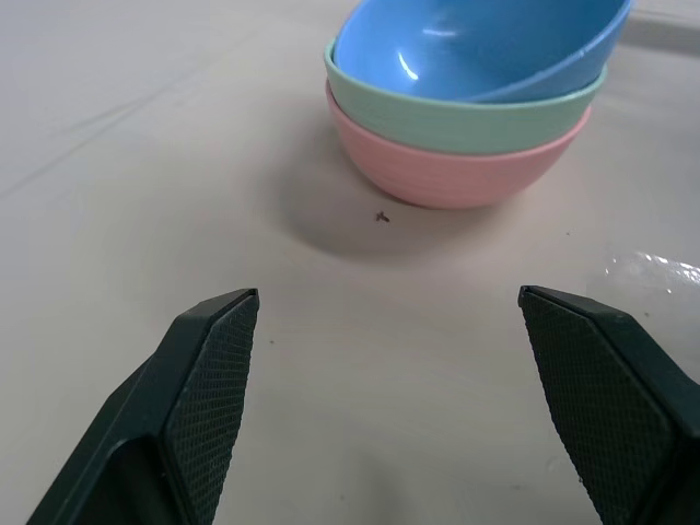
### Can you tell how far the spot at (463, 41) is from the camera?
about 26cm

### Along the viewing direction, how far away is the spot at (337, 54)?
about 21cm

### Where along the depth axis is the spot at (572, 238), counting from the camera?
about 22cm

